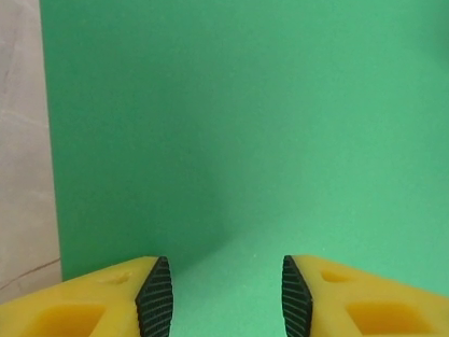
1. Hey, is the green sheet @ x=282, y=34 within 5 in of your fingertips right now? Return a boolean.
true
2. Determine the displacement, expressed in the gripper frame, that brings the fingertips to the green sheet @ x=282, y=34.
right 0.6 in, up 1.8 in and forward 1.3 in
